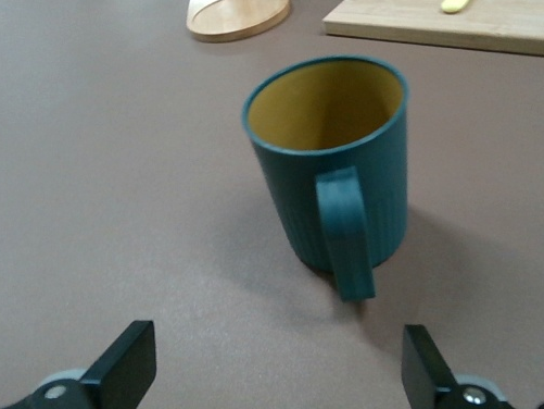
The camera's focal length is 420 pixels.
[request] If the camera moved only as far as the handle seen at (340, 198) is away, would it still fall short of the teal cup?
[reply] yes
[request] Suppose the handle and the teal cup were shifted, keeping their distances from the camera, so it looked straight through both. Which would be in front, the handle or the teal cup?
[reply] the handle
